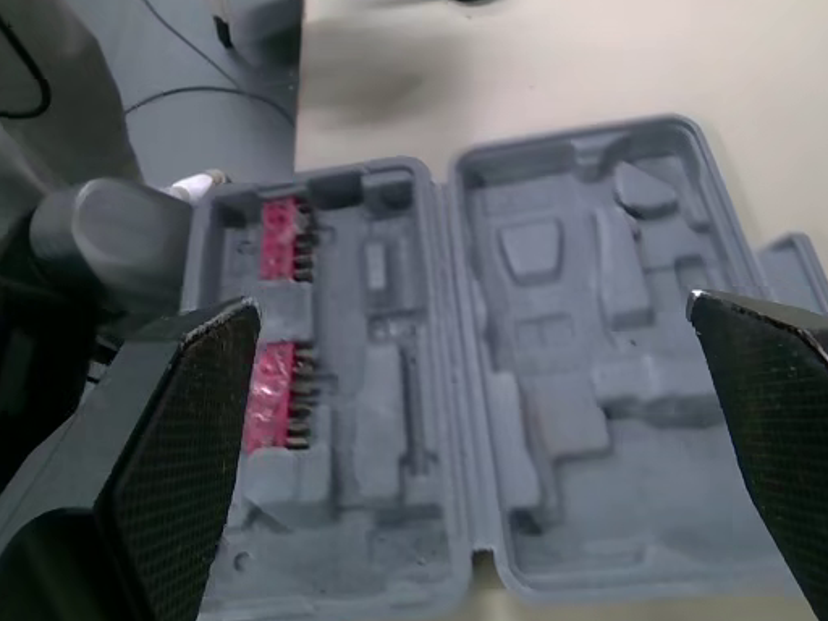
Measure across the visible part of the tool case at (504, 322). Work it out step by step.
Real size ≈ 19.4 cm
Edges: (489, 146), (528, 600)
Size in the image = √((528 - 489)² + (600 - 146)²) = 456 px
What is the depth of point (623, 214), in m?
0.283
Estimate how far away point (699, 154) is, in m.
0.289
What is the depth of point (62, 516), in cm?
5.5
